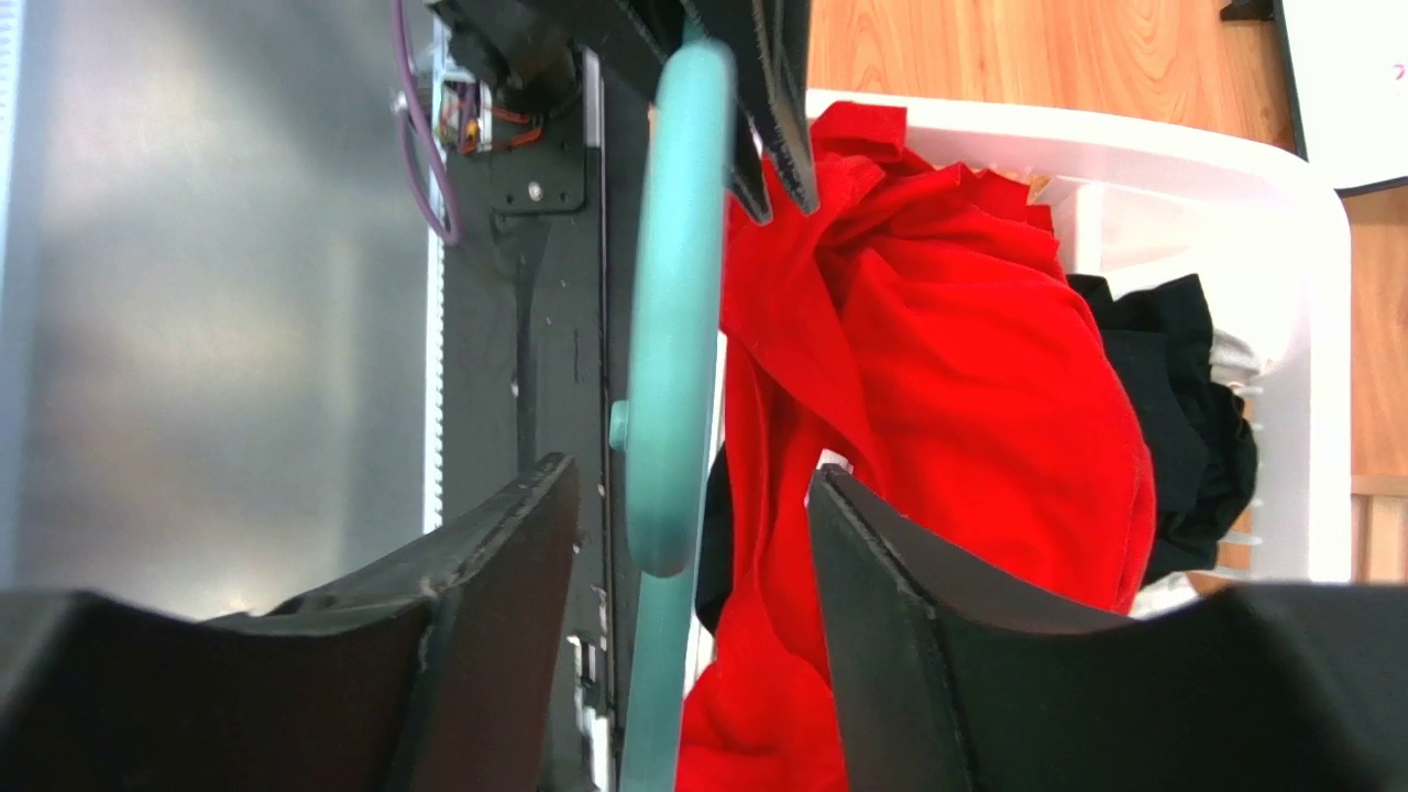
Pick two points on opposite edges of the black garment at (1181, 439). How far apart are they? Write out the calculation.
Actual size ~ 14.4 cm
Edges: (1144, 291), (1213, 566)
Size in the image = sqrt((1213 - 1144)**2 + (566 - 291)**2) = 284 px
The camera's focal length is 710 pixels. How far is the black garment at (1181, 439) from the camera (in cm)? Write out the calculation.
Depth = focal length * actual size / size in the image = 710 * 14.4 / 284 = 36.0 cm
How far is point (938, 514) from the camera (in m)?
0.30
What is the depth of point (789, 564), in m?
0.30
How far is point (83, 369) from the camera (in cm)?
53.1
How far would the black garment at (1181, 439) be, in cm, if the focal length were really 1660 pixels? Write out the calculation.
Depth = focal length * actual size / size in the image = 1660 * 14.4 / 284 = 84.2 cm
